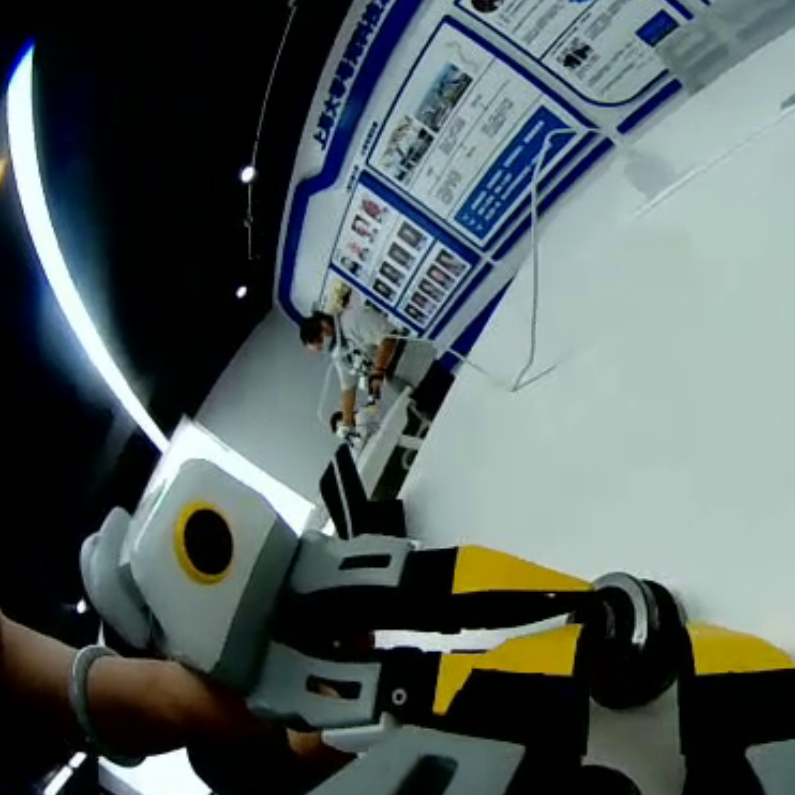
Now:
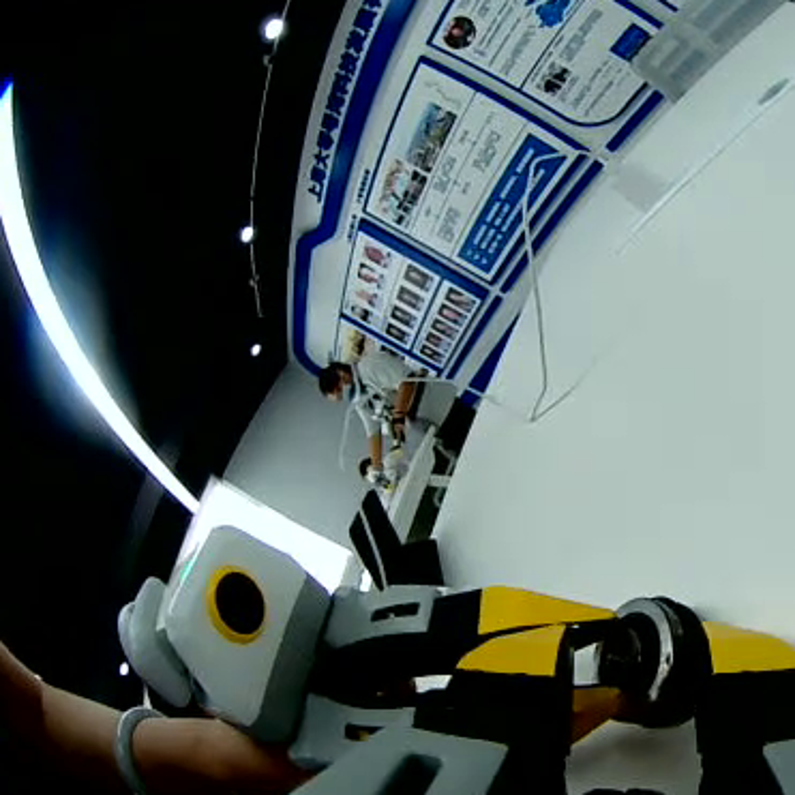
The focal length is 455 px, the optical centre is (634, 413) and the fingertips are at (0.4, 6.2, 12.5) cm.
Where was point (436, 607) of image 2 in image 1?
[408, 561]
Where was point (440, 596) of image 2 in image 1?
[413, 550]
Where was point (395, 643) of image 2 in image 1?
[363, 595]
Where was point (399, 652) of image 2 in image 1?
[366, 604]
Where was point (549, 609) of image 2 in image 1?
[527, 575]
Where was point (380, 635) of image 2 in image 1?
[348, 584]
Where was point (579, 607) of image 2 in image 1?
[555, 575]
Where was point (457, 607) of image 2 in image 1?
[430, 563]
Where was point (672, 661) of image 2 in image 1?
[646, 639]
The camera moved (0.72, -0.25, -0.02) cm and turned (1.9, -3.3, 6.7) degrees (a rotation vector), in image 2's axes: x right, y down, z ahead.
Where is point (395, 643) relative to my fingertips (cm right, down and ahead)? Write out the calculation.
Same point in image 1: (363, 595)
Lens distortion: too large to triangulate
Depth by eye ≈ 13.3 cm
Right of the camera ≈ -8.7 cm
Down from the camera ≈ 8.4 cm
From the fingertips = (right, down, depth) - fingertips = (-8.7, 8.4, 13.3) - (0.4, 6.2, 12.5) = (-9.1, 2.2, 0.8) cm
Would the fingertips close on that exact spot? no
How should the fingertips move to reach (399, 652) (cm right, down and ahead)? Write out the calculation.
Same point in image 1: (366, 604)
Lens distortion: too large to triangulate
Depth by eye ≈ 13.5 cm
Right of the camera ≈ -8.7 cm
Down from the camera ≈ 8.8 cm
From the fingertips = (right, down, depth) - fingertips = (-8.7, 8.8, 13.5) - (0.4, 6.2, 12.5) = (-9.1, 2.6, 1.0) cm
Would the fingertips close on that exact spot? no
